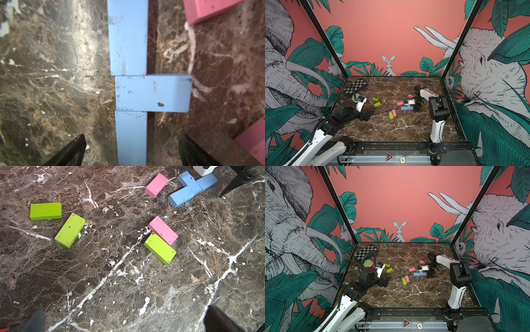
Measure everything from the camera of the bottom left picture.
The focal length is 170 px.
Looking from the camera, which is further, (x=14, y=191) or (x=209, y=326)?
(x=14, y=191)

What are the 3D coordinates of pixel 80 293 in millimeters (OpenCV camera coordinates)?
(-92, 71, 302)

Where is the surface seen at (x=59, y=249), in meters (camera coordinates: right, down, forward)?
(-0.140, 0.000, 0.314)

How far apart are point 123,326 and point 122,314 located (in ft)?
0.06

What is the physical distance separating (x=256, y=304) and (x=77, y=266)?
35.6 cm

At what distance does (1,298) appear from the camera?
276 millimetres

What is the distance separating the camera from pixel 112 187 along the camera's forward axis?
0.38m

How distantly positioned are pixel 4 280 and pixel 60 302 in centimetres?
10.2

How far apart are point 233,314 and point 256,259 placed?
0.439ft

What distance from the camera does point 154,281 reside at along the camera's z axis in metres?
0.33

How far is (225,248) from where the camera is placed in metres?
0.39

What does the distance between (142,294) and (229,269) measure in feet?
0.64

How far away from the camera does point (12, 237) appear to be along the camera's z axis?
302mm

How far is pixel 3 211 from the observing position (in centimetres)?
31.2

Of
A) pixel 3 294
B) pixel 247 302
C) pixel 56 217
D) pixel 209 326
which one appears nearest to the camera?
pixel 209 326

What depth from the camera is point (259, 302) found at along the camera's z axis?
1.191 feet

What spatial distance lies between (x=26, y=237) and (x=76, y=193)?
13.0cm

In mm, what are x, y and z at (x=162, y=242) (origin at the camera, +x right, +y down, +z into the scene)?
(60, -15, 341)

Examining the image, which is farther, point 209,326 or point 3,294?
point 3,294

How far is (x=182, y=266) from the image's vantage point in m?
0.35

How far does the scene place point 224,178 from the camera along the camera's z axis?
0.45 meters

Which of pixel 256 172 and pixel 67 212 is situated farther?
pixel 256 172

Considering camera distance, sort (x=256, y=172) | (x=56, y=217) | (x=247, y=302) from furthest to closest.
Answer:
(x=256, y=172)
(x=247, y=302)
(x=56, y=217)
